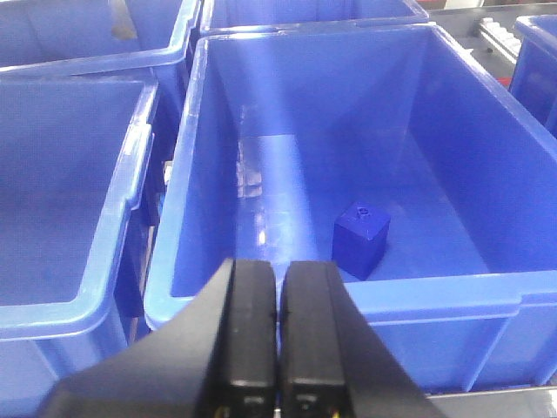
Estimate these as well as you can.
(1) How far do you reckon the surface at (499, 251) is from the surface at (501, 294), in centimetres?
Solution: 21.3
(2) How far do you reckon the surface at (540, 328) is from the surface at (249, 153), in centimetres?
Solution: 45.8
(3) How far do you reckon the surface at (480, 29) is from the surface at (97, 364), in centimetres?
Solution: 107.2
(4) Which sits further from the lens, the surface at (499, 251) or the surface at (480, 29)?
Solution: surface at (480, 29)
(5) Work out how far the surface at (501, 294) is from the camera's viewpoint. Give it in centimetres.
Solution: 26.9
